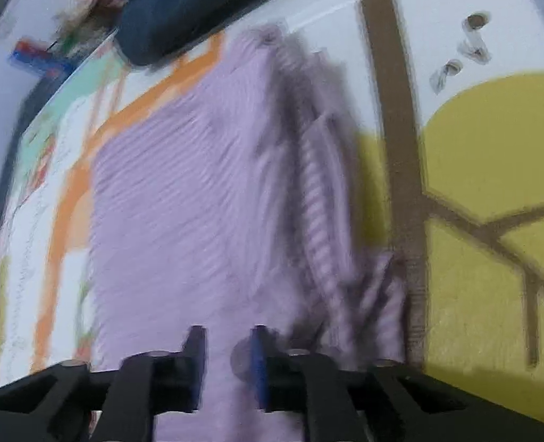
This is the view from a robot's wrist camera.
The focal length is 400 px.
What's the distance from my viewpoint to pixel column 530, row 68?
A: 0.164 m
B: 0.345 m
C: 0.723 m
A
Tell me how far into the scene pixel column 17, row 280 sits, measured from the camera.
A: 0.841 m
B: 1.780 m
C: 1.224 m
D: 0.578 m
D
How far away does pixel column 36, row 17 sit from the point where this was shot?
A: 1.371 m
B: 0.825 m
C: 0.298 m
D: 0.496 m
A
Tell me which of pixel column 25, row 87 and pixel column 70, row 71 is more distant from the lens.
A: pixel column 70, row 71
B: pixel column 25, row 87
B
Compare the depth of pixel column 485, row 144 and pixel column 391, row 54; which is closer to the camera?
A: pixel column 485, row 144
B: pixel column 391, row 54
A
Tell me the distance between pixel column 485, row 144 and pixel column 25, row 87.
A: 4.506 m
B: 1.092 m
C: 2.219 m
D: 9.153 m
C
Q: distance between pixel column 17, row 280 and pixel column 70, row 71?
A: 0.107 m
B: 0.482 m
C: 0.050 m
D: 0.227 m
B
